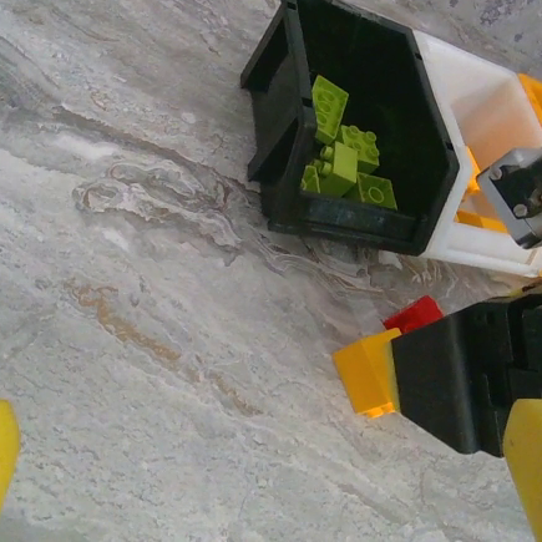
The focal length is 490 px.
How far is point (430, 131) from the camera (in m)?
0.341
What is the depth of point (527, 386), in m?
0.183
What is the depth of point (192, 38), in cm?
39.1
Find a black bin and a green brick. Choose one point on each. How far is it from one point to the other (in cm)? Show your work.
Black bin: at (318, 34), depth ≈ 37.4 cm
Green brick: at (329, 100), depth ≈ 41.4 cm
Offset across the image ≈ 4.2 cm
Depth offset = 41.4 - 37.4 = 4.0 cm
Straight-line distance = √(offset across the image² + depth offset²) = √(4.2² + 4.0²) = 5.8 cm
